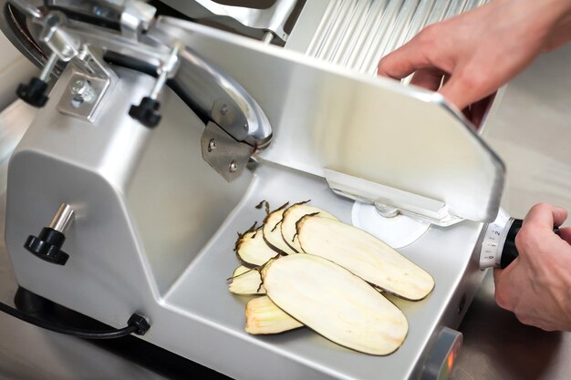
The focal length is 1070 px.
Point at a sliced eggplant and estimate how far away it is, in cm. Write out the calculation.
Location: (335, 303)
Opposite edges: (265, 265), (402, 340)
Size in pixels = sqrt((402 - 265)**2 + (340 - 265)**2) = 156 px
True size ~ 15.3 cm
Depth = focal length * true size / size in pixels = 1070 * 15.3 / 156 = 104.9 cm
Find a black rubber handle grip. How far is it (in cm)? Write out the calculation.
Location: (511, 243)
Opposite edges: (500, 267), (523, 220)
Size in pixels = sqrt((523 - 500)**2 + (267 - 220)**2) = 52 px
True size ~ 5.4 cm
Depth = focal length * true size / size in pixels = 1070 * 5.4 / 52 = 111.1 cm
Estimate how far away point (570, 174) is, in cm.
133.4
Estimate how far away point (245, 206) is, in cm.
116.9
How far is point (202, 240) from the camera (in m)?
1.121
